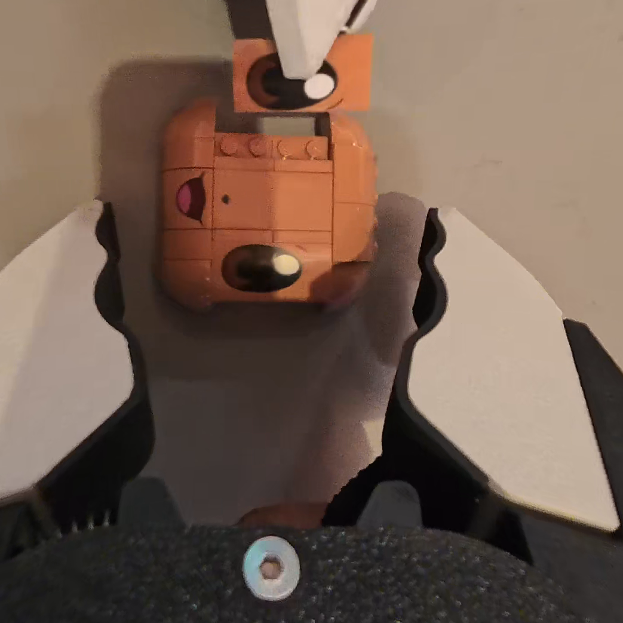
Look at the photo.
### Estimate depth: the tan eye tile at pixel <356, 74>. (Unit: cm)
10.2 centimetres

### For the surface at <497, 206> and the surface at <82, 407>, which is farther from the camera?
the surface at <497, 206>

### Depth comparison between the surface at <588, 122> and the surface at <163, 90>: which is farther?
the surface at <588, 122>

### If you measured straight from the tan eye tile at pixel <356, 74> to the surface at <497, 206> with a ruler, what would you get, in cm?
7.9 centimetres

### Depth to the surface at <410, 165>, please. (Unit: cm)
15.3 centimetres

### Say the depth of the surface at <587, 210>. (Unit: cm)
16.6 centimetres

### How far is the surface at <410, 165> from the surface at <438, 150>, in cm?
1.1 centimetres

### Estimate depth: the surface at <438, 150>. (Unit: cm)
15.4 centimetres

